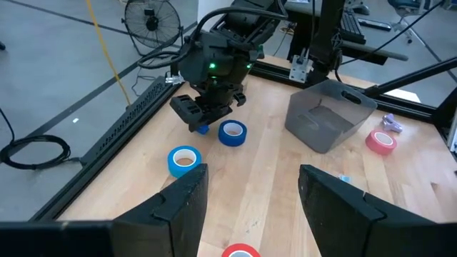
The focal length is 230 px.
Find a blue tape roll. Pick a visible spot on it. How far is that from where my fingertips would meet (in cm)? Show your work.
Where the fingertips would meet: at (251, 171), depth ~ 11.0 cm
Blue tape roll: at (183, 152), depth ~ 44.2 cm
Ahead = object depth - fingertip depth = 44.2 - 11.0 = 33.2 cm
Right of the fingertips ~ -10.0 cm
Down from the fingertips ~ 2.2 cm
Straight-line distance = sqrt(ahead**2 + right**2 + down**2) = sqrt(33.2**2 + (-10.0)**2 + 2.2**2) = 34.7 cm
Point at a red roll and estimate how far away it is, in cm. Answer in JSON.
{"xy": [381, 143], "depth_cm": 53.9}
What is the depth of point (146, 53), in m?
2.58
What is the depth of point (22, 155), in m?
1.39
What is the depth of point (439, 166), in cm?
53.9
